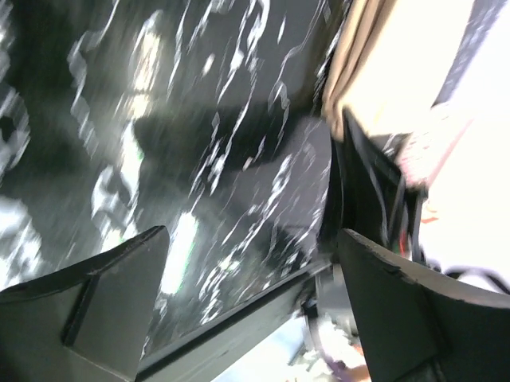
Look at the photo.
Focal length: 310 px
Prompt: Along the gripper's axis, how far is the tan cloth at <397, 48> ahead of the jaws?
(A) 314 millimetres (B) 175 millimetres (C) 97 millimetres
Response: B

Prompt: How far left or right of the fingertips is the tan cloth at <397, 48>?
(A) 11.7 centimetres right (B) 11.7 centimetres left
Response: A

